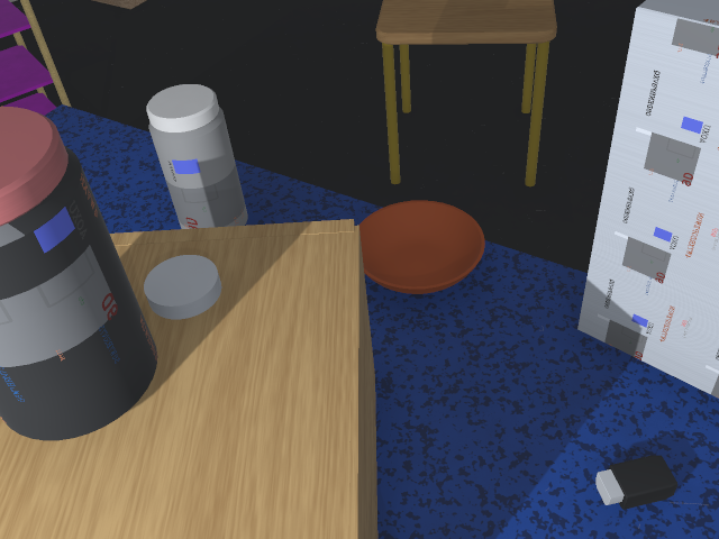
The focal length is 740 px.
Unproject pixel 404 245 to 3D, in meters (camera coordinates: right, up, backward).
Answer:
(0.044, 0.023, -0.706)

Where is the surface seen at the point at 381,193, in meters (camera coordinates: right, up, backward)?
(0.062, 0.215, -2.094)

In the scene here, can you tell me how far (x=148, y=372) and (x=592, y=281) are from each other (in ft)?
1.136

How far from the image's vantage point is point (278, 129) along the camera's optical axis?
7.803 ft

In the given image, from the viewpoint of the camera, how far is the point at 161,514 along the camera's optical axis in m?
0.348

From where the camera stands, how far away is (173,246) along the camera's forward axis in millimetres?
489

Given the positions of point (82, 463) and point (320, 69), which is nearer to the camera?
point (82, 463)

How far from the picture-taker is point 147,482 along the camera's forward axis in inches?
14.23

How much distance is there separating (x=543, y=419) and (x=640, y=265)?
13.5 cm

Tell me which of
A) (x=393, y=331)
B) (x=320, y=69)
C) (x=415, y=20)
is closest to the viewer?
(x=393, y=331)

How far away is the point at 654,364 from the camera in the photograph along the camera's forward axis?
58.0cm

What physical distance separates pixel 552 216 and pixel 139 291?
1.646 metres

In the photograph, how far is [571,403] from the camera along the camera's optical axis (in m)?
0.565

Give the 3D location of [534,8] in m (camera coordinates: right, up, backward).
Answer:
(0.437, 0.653, -1.841)

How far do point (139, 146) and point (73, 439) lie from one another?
555 mm

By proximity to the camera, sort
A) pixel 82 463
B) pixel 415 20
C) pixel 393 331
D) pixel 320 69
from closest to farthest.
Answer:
pixel 82 463 < pixel 393 331 < pixel 415 20 < pixel 320 69

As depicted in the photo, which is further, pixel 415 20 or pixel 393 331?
pixel 415 20

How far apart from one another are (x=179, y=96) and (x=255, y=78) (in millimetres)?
2051

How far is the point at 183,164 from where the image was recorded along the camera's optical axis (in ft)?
2.180

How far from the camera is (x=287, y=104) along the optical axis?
2.485 meters

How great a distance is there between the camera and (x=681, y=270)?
511mm

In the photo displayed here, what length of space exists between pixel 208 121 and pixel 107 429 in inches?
13.37
